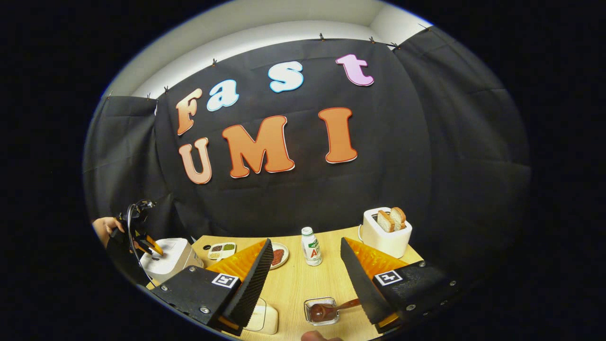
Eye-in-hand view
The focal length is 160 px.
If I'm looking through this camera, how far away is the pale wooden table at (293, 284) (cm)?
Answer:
38.7
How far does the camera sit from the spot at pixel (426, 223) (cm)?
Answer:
68.2
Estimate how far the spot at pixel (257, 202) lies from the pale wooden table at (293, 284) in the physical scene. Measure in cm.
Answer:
51.9
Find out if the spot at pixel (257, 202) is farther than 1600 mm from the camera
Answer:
nope
